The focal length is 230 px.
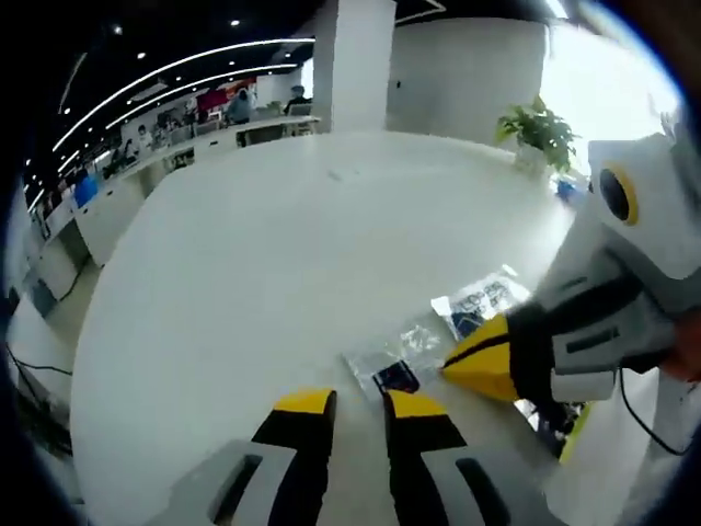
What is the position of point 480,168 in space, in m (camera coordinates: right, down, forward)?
(0.348, -0.341, 0.553)

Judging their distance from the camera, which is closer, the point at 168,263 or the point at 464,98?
the point at 168,263

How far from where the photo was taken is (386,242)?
0.235 m

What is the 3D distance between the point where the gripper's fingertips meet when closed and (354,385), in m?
0.012

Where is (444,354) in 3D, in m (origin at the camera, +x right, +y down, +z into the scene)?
(0.056, 0.048, 0.146)

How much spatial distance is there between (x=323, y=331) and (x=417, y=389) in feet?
0.244

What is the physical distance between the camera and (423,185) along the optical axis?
37.0cm

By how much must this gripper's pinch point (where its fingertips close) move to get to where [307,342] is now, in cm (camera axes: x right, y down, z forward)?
(-3.4, -1.1, 2.6)

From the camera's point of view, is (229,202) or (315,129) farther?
(315,129)

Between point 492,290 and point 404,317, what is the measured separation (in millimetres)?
93

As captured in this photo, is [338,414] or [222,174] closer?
[338,414]

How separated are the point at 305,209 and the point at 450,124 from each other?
2645 mm

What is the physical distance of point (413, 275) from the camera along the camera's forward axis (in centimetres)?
20.0

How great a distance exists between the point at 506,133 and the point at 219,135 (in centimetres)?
215.9

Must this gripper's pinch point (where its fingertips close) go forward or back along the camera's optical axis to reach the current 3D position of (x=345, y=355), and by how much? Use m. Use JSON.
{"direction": "forward", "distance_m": 0.020}

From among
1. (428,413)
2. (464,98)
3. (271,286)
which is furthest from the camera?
(464,98)

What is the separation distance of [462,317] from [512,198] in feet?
1.263

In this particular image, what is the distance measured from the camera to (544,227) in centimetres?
31.2

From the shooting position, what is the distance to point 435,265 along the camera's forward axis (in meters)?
0.212

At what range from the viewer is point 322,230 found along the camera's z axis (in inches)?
9.73

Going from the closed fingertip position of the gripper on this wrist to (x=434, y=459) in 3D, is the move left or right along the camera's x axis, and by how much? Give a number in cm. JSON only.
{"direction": "right", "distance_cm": 2.6}

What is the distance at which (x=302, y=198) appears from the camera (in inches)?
12.17

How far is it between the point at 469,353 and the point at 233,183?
47.0 centimetres

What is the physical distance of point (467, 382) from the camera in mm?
112

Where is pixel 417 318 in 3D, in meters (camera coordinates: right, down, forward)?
(0.042, 0.025, 0.167)

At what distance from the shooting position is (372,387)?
5.08 inches

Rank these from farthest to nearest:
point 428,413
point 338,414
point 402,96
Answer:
point 402,96 > point 338,414 > point 428,413
